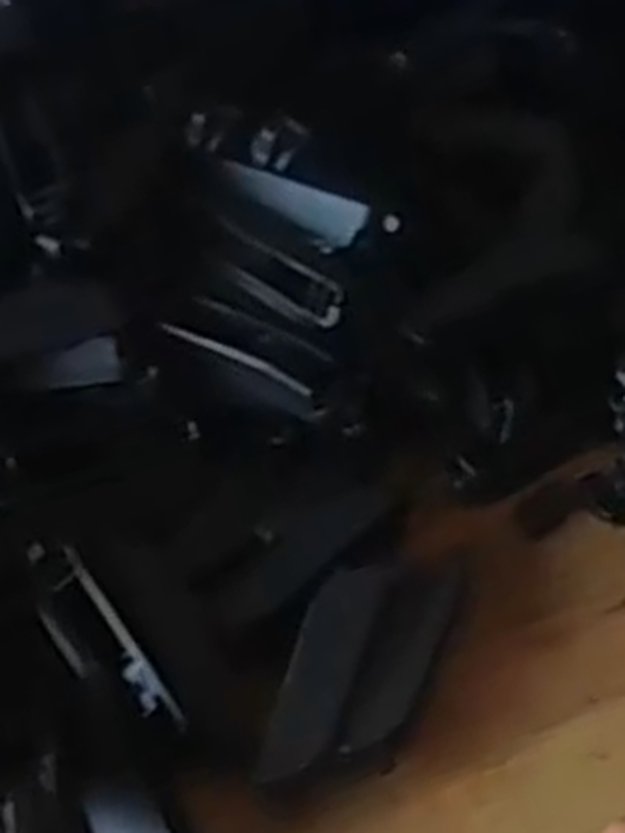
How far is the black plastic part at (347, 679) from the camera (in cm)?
37.6
